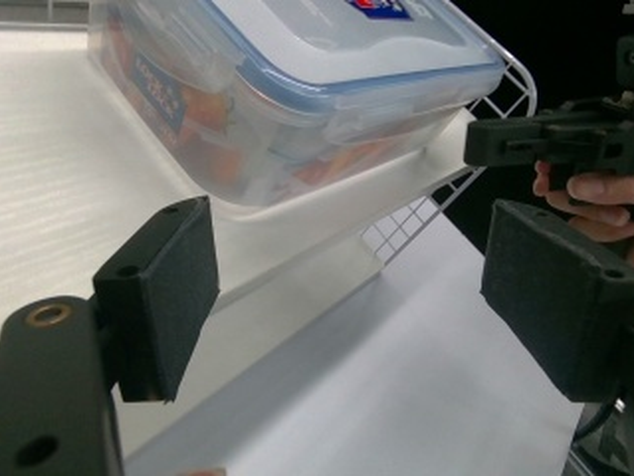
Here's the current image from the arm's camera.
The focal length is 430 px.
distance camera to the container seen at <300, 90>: 13.1 centimeters
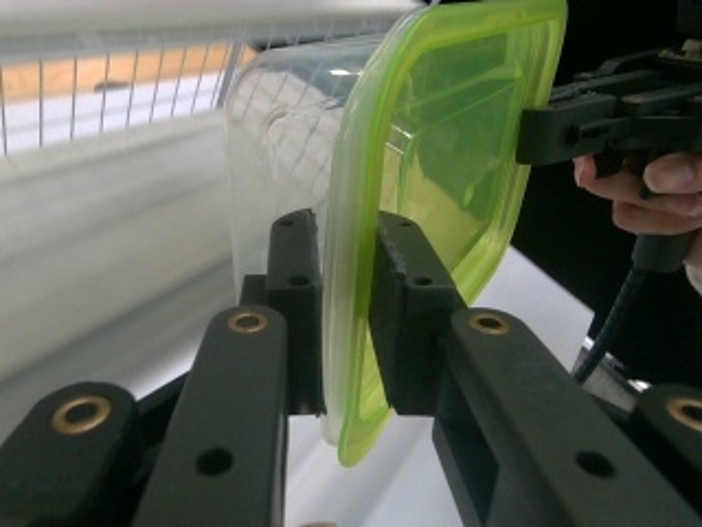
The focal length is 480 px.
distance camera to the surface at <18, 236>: 28.8 centimeters
